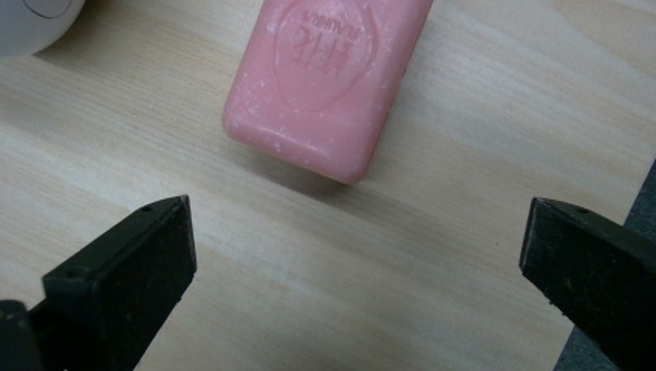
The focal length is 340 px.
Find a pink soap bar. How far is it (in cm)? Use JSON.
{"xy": [330, 81], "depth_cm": 10.9}
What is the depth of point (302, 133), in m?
0.110
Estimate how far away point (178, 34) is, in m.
0.144
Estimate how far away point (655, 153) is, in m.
0.127
